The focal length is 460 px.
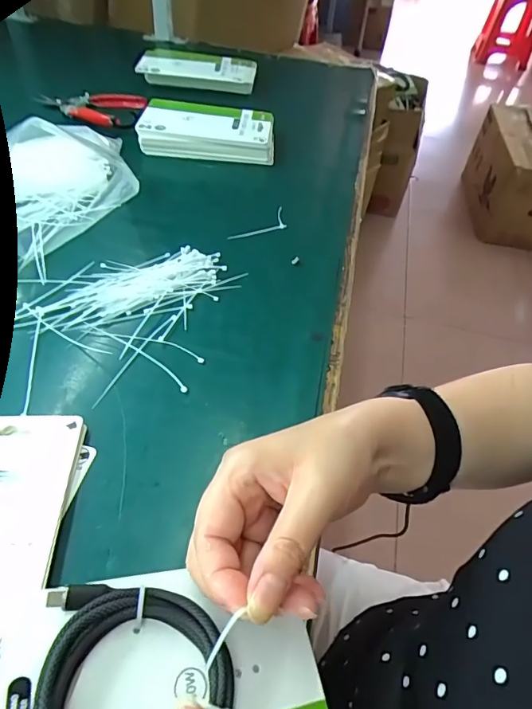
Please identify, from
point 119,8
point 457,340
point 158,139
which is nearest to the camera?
point 158,139

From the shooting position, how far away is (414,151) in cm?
175.3

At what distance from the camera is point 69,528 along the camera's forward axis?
312 millimetres

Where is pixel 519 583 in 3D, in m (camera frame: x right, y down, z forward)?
(0.116, 0.105, 0.210)

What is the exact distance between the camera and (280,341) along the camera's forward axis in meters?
0.43

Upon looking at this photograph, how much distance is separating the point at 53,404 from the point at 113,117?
0.47 metres

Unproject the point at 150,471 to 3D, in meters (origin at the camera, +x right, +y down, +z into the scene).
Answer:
(-0.086, 0.087, 0.340)

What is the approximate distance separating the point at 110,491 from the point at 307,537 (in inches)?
7.07

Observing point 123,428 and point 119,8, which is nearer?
point 123,428

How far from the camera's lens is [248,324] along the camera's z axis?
1.428ft

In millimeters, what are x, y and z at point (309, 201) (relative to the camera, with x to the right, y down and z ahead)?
(56, -199, 595)

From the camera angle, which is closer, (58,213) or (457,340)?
(58,213)

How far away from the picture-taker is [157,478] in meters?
0.34

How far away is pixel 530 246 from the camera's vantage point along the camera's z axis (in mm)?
1886

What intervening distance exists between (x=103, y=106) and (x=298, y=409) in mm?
611

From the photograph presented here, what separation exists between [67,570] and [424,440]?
239 millimetres

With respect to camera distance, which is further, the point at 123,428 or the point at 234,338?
the point at 234,338

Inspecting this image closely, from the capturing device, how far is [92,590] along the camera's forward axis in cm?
21.2

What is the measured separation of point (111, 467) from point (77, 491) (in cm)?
2.8

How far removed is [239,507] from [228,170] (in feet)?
1.75

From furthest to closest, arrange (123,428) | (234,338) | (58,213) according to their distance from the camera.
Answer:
(58,213) → (234,338) → (123,428)

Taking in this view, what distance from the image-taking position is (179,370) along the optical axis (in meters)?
0.40

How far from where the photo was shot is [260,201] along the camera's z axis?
575 mm
